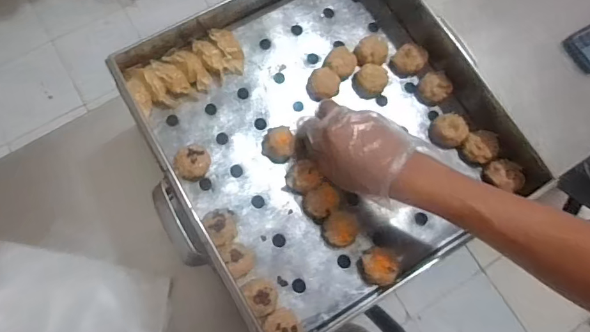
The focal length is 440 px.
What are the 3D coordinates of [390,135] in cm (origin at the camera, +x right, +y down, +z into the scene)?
(9.5, -3.2, 47.6)

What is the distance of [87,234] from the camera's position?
68.1 centimetres

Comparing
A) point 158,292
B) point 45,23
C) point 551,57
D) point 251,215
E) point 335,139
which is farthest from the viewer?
point 45,23

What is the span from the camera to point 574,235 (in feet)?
1.413

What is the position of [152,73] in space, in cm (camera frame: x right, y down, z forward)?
(-18.0, -11.7, 53.4)

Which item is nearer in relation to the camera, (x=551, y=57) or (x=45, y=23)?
(x=551, y=57)

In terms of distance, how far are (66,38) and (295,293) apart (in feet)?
4.784

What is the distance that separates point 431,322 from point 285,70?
1.271 meters

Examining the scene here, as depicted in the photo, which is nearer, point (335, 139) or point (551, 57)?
point (335, 139)

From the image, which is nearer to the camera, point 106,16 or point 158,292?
point 158,292

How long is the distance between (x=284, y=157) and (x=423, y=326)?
1.240m

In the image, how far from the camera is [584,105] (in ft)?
2.873

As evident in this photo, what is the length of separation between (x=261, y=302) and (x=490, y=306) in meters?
1.311

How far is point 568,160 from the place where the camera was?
2.772ft

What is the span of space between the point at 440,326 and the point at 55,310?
1296 mm

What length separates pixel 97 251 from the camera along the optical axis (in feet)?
2.226

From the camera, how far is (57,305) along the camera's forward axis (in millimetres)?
653

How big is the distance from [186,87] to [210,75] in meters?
0.036

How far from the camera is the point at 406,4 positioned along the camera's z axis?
0.646 metres

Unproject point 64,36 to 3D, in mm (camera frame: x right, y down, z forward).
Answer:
(-864, -483, 1538)

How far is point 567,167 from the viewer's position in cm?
83.7

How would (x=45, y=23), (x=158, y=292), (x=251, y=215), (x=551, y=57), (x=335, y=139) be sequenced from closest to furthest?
1. (x=335, y=139)
2. (x=251, y=215)
3. (x=158, y=292)
4. (x=551, y=57)
5. (x=45, y=23)

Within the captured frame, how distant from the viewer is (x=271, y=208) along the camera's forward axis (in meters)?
0.555
